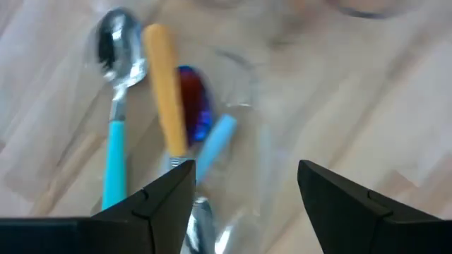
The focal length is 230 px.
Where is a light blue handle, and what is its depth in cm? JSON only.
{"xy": [215, 140], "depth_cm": 20.3}
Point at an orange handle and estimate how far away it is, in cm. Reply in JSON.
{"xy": [164, 91], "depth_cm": 17.3}
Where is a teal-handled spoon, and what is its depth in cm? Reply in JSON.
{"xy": [115, 106], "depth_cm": 19.2}
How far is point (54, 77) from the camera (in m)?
0.187
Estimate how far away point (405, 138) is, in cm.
22.8
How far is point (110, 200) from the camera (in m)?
0.190
